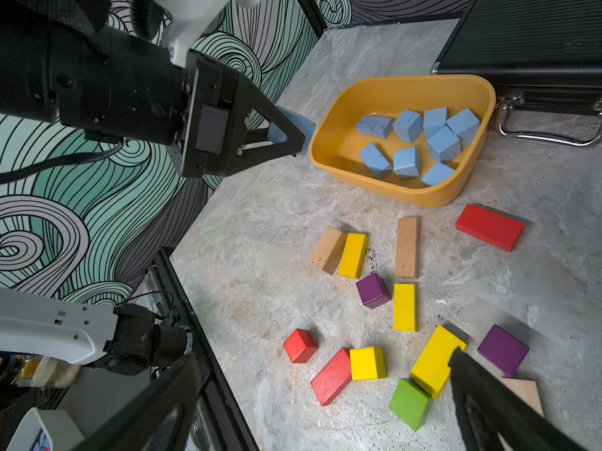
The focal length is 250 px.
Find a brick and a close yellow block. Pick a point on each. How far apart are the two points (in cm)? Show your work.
Brick: at (486, 224), depth ≈ 28.7 cm
Close yellow block: at (355, 247), depth ≈ 36.1 cm
Difference in the image plane ≈ 13.9 cm
Depth difference = 36.1 − 28.7 = 7.4 cm
Distance = √(difference in the image plane² + depth difference²) = √(13.9² + 7.4²) = 15.7 cm
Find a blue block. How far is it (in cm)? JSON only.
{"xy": [408, 124], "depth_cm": 37.3}
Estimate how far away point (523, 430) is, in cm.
6.2
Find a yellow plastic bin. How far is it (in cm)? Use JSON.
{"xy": [385, 96], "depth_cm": 41.7}
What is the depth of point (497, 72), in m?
0.30
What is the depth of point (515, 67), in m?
0.29
